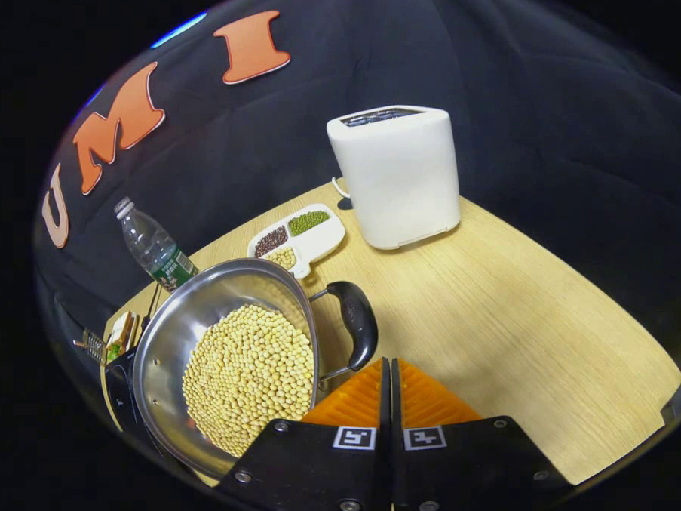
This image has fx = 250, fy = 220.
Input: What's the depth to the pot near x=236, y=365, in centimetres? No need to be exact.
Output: 21
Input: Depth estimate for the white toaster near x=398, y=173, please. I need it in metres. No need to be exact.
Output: 0.19
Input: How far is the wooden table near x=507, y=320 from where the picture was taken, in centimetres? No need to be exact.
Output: 15
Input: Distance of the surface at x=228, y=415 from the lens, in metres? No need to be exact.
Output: 0.16
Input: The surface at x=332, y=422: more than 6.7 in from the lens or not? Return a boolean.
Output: False
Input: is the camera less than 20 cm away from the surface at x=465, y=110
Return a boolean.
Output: False
